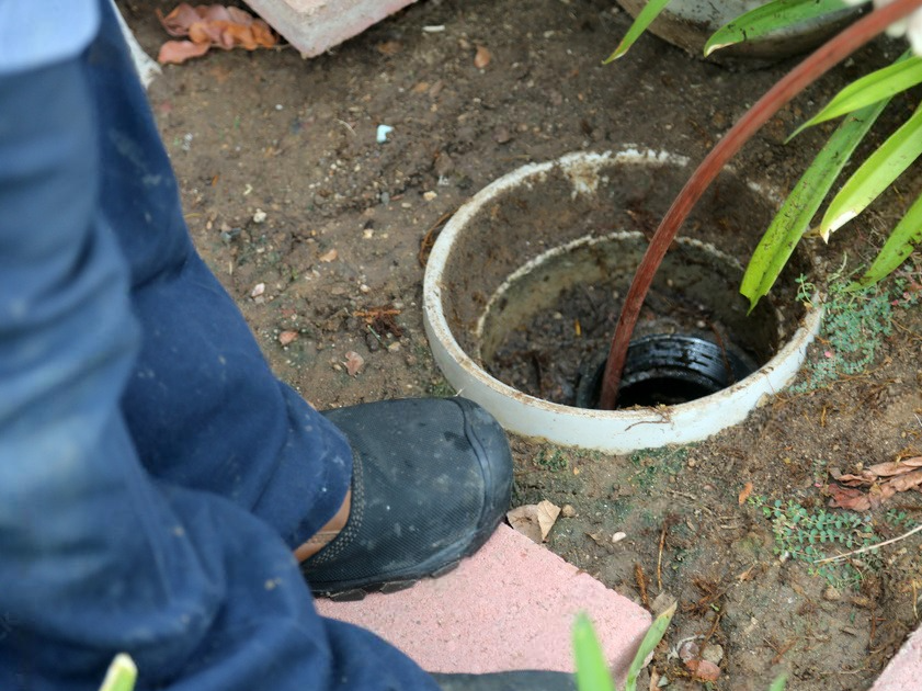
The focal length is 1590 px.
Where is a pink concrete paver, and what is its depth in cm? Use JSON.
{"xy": [500, 614], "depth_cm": 90.7}
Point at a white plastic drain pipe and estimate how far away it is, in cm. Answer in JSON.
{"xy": [575, 417], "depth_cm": 97.9}
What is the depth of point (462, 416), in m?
0.94
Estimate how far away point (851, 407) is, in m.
0.99
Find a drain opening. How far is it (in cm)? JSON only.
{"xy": [668, 372], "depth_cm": 119.0}
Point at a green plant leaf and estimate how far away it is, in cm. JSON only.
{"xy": [805, 203], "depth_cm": 97.7}
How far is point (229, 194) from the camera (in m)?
1.15
